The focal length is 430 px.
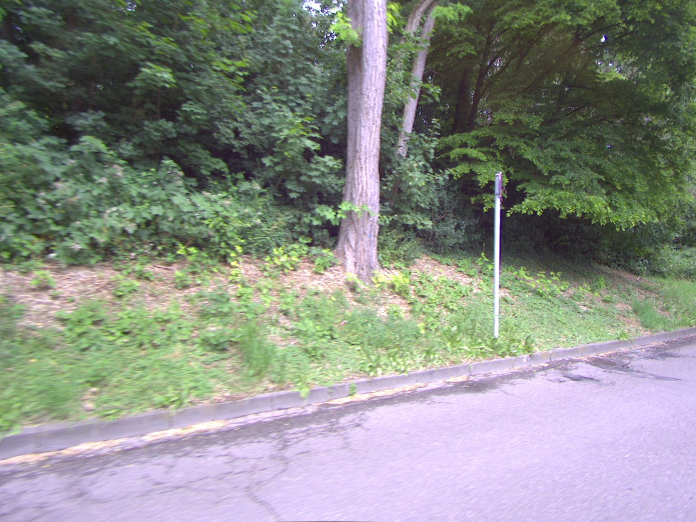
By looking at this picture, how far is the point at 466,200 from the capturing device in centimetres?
1385

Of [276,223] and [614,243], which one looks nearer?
[276,223]

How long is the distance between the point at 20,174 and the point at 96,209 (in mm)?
1014

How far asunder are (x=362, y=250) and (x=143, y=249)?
143 inches

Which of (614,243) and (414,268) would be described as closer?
(414,268)

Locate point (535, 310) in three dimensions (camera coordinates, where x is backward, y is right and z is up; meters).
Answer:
(-9.01, 3.86, -0.99)

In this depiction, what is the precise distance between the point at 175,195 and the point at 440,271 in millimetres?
5760

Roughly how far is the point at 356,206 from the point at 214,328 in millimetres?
3382

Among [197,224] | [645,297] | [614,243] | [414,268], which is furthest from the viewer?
[614,243]

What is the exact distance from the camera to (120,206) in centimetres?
619

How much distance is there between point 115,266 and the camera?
604 centimetres

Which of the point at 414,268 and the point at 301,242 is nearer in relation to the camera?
the point at 301,242

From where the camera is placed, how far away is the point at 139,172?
6.51 m

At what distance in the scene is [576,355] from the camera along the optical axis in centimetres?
754

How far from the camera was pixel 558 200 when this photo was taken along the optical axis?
33.8 ft

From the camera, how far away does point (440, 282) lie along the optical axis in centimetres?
877

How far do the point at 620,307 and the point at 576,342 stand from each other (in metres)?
4.75

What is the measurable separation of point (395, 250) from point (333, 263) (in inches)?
75.9

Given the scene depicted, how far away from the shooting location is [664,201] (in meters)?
14.6

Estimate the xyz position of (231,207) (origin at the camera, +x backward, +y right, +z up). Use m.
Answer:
(-7.20, -1.99, 0.87)

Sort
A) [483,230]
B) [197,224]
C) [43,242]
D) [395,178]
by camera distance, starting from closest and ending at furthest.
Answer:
[43,242], [197,224], [395,178], [483,230]

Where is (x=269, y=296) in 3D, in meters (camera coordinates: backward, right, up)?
(-6.00, -1.12, -0.48)

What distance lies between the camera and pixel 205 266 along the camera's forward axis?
663 centimetres
